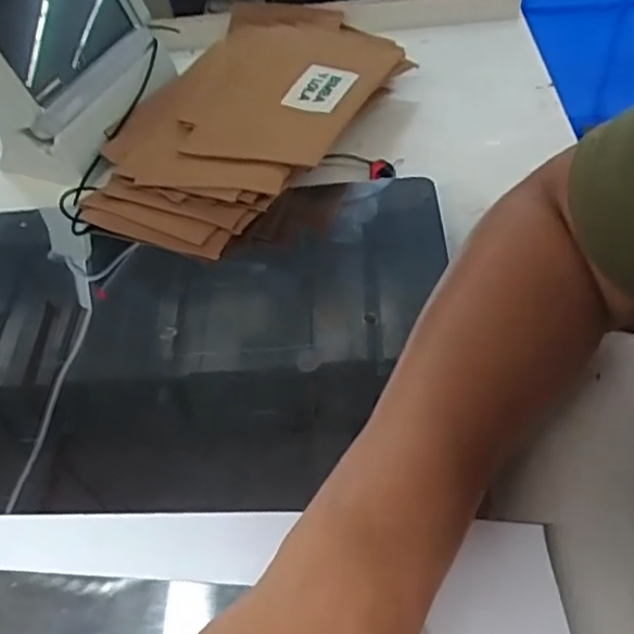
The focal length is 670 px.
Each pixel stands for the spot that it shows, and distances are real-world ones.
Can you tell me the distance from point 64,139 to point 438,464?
392 millimetres

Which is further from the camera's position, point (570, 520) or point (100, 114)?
point (100, 114)

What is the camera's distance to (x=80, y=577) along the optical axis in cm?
30.7

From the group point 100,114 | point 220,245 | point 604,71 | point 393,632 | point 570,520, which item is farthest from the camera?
point 604,71

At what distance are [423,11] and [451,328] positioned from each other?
1.447 feet

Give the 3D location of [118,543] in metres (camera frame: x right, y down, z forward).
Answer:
(-0.094, 0.107, 0.315)

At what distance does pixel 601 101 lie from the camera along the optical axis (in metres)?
0.87

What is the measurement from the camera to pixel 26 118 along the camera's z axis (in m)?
0.49

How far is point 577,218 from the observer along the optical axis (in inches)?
12.85

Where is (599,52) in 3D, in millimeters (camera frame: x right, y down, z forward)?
(346, -323, 817)

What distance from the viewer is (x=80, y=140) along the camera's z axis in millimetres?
513

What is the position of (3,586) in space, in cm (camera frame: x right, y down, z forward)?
(-14.5, 12.5, 30.7)

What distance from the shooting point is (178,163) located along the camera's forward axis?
470mm

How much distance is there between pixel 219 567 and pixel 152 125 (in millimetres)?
338

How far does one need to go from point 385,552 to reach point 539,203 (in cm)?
19.7

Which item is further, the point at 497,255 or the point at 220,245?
the point at 220,245

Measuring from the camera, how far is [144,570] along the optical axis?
0.30 metres

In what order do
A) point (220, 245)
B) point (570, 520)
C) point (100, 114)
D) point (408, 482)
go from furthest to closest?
1. point (100, 114)
2. point (220, 245)
3. point (570, 520)
4. point (408, 482)

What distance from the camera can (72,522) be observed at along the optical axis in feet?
1.06

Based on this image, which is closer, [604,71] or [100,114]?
[100,114]

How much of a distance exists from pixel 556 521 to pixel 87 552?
222mm

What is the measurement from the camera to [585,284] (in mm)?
317

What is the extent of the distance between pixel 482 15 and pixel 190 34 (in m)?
0.28
